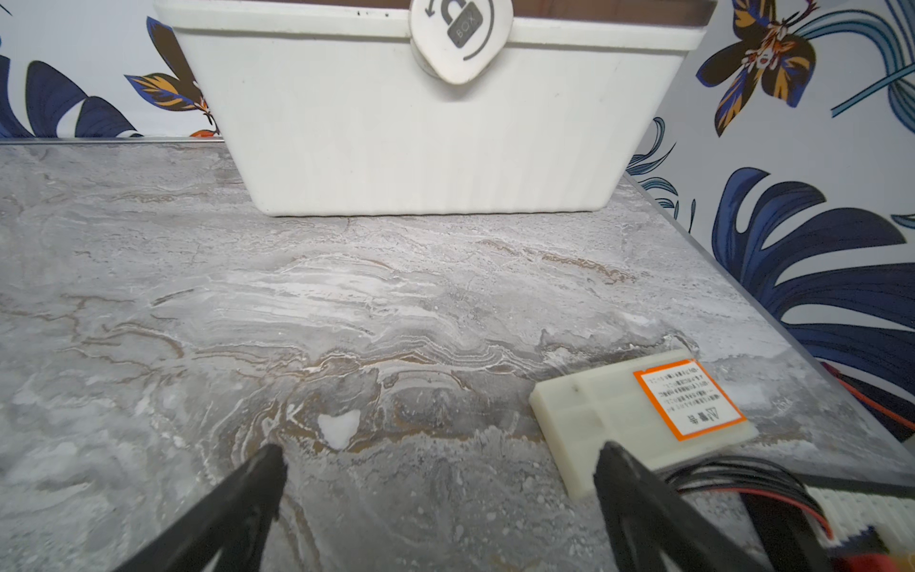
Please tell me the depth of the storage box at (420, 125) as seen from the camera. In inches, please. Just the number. 8.7
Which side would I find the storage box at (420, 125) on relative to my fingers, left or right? left
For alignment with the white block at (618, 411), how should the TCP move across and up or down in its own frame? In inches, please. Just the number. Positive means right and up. (3.4, -1.5)
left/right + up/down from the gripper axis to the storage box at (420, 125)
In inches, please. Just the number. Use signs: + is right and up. (-0.7, 3.1)
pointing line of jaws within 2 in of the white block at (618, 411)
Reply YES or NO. NO
